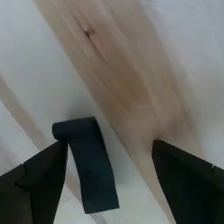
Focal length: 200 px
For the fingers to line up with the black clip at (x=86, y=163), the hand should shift 1.3cm left.
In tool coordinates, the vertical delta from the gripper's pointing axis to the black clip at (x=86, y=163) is 0.5cm down.
